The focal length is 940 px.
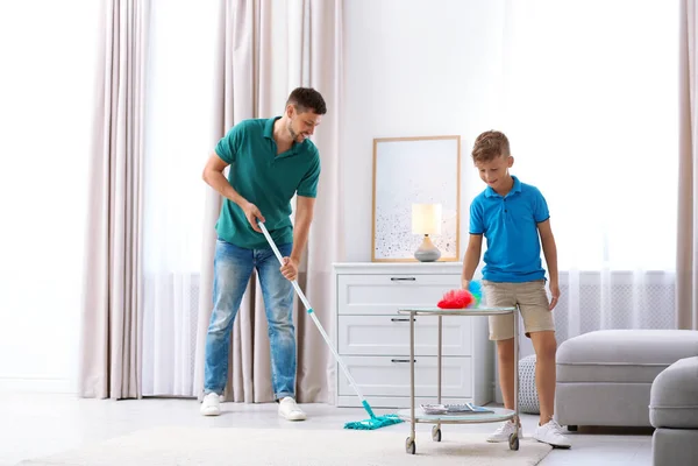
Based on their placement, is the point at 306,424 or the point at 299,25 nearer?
the point at 306,424

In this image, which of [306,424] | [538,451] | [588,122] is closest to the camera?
[538,451]

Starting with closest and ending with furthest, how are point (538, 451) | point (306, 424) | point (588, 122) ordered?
point (538, 451) → point (306, 424) → point (588, 122)

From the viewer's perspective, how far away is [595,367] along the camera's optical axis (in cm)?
352

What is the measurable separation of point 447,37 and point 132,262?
82.2 inches

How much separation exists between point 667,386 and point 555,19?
8.71 ft

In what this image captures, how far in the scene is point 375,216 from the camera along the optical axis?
5.07 metres

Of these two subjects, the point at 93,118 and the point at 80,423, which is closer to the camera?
the point at 80,423

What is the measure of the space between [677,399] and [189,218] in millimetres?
3240

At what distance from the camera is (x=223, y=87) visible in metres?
5.06

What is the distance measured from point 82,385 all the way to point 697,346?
323cm

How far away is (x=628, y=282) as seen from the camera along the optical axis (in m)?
4.61

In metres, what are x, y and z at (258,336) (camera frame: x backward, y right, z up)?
(-4.86, -0.46, -0.53)

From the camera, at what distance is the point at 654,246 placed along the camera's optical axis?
181 inches

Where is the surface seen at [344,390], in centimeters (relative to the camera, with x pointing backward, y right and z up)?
(-457, -2, -76)

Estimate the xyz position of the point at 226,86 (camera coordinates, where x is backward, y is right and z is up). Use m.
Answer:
(-5.02, -0.65, 0.78)

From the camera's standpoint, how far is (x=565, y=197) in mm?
4715

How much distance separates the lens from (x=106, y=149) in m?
5.12

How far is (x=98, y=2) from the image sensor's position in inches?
207

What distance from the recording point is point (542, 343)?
3.30 meters

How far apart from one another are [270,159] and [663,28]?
2.06 metres

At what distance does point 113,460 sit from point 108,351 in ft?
7.37

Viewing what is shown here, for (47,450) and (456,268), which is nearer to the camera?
(47,450)
